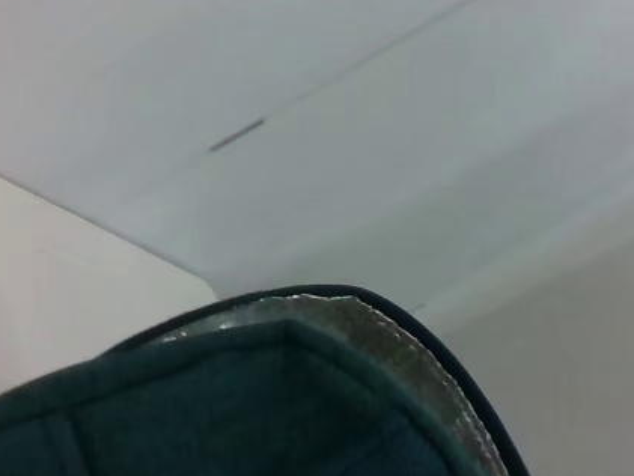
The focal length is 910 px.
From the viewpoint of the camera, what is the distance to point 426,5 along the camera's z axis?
577 millimetres

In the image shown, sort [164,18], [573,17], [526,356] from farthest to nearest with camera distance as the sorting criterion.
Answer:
1. [526,356]
2. [573,17]
3. [164,18]

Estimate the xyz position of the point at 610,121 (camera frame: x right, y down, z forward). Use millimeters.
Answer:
(290, -115, 907)

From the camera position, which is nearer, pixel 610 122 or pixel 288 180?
pixel 288 180

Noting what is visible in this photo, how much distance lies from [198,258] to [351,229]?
166 mm

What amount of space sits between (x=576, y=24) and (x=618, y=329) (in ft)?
2.94

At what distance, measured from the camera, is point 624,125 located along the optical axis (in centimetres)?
93.9

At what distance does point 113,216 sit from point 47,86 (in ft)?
0.59

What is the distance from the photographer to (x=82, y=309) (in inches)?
22.68

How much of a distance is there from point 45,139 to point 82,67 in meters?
0.07

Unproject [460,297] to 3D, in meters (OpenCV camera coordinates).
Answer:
(0.209, 0.087, 1.332)

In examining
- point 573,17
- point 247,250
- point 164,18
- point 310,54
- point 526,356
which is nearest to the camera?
point 164,18

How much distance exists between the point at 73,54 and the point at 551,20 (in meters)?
0.35

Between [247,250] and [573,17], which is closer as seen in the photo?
[573,17]

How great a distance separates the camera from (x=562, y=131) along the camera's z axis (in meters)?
0.88

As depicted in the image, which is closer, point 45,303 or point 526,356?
point 45,303

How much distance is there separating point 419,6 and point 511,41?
0.12m

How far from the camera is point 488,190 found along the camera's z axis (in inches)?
37.40

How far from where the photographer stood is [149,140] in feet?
1.93

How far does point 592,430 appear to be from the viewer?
4.816ft

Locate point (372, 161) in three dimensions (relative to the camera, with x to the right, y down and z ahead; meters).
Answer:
(0.046, -0.063, 0.762)

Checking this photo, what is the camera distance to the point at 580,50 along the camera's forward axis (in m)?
0.73

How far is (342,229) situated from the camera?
877 millimetres
